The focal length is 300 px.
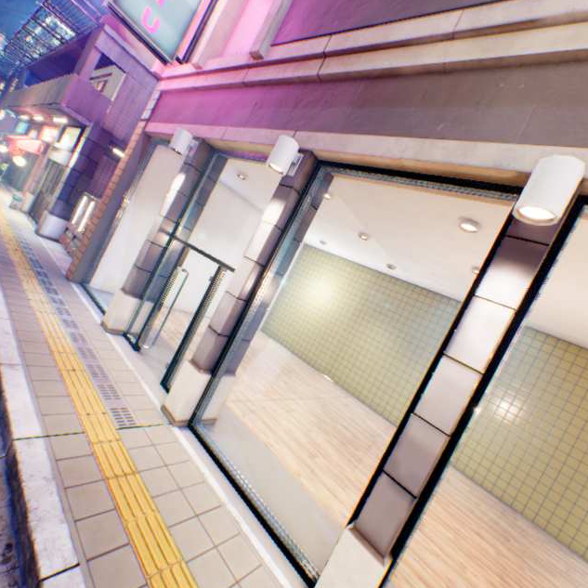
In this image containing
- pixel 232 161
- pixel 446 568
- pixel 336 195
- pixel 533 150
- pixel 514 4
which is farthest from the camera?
pixel 232 161

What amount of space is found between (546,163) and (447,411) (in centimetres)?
200

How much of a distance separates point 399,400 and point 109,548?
876 centimetres

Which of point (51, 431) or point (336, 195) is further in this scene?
point (336, 195)

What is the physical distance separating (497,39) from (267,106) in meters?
3.17

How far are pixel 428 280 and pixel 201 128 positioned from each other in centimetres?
698

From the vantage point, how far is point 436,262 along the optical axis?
6.67 meters

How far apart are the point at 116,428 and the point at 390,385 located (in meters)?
8.29

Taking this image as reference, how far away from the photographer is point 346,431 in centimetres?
699

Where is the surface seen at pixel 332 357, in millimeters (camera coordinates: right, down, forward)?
(1436, 2382, 11191)

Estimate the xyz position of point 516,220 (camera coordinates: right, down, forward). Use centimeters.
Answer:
(188, -62, 251)

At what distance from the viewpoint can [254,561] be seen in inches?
111

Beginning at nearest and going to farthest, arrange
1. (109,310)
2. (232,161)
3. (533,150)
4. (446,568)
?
(533,150)
(446,568)
(109,310)
(232,161)

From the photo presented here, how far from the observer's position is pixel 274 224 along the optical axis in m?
4.11

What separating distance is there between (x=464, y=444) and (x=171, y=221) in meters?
9.47

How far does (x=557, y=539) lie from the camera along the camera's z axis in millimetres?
6906

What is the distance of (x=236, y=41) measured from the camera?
5.97 m

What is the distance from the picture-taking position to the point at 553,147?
8.09 feet

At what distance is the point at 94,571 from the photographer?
7.06 feet

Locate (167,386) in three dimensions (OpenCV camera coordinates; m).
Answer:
(-2.08, 1.53, 4.89)

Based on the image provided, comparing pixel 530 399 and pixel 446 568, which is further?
pixel 530 399

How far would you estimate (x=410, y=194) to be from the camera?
4223 millimetres
